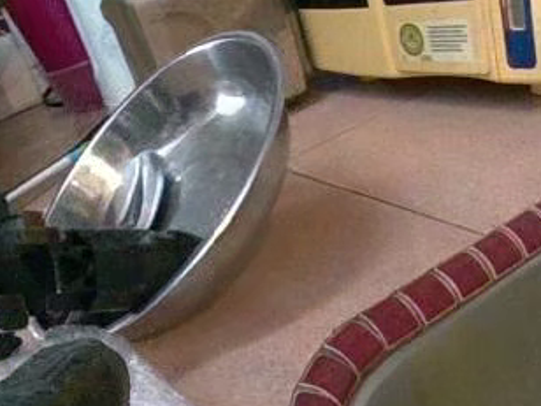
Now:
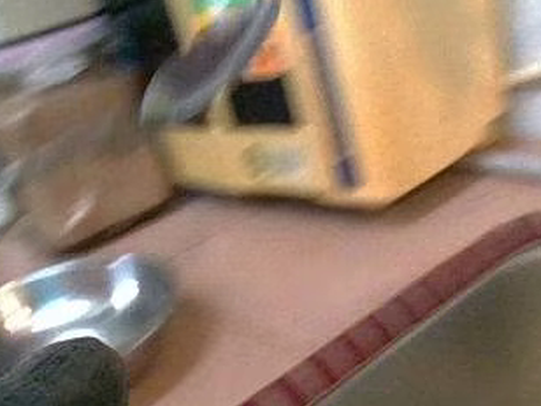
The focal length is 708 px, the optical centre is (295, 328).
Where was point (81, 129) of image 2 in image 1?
[226, 7]
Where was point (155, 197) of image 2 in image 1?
[299, 83]
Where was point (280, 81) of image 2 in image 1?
out of view
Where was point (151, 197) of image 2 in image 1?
[295, 83]
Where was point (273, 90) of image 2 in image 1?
out of view
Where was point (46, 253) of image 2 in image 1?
hidden
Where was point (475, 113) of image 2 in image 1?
out of view
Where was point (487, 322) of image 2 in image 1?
out of view
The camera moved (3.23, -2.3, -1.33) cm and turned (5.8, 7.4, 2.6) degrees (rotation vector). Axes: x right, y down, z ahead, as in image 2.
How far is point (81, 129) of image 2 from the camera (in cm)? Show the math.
In image 1: (226, 7)
Lens distortion: small
Without the rotation = (226, 7) rotated by (-5.8, -7.4, -2.6) degrees = (124, 89)
Disparity in x = 124 − 81 = 43 px
Pixels from centre = 124 − 295 = -171 px
Depth = (focal length × move right − pixels from centre × move ahead) / disparity = (708 × 3.23 − (-171) × (-1.33)) / 43 = (2286.84 − 227.43) / 43 = 2059.41 / 43 = 47.9 cm
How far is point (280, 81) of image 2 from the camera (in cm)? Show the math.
In image 1: out of view, so can't triangulate
Depth ≈ 39.5 cm
